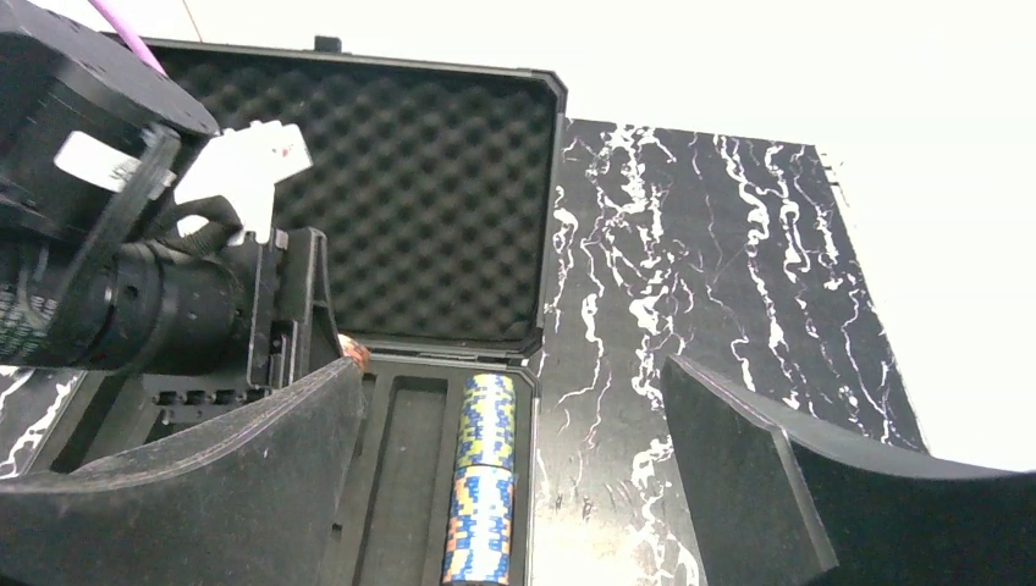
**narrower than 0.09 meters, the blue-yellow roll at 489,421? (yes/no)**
yes

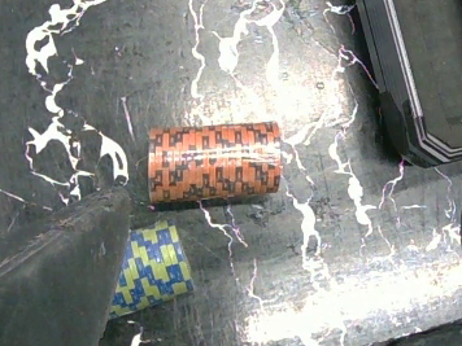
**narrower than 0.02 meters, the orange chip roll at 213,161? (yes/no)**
no

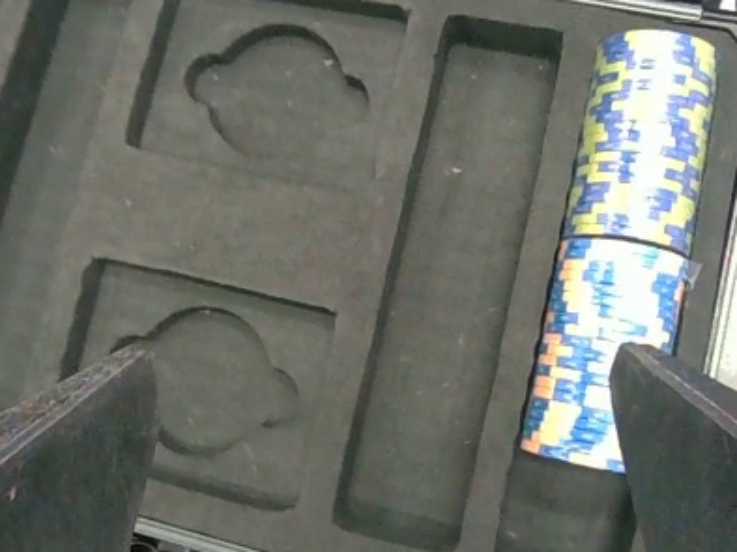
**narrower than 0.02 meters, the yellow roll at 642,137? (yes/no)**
no

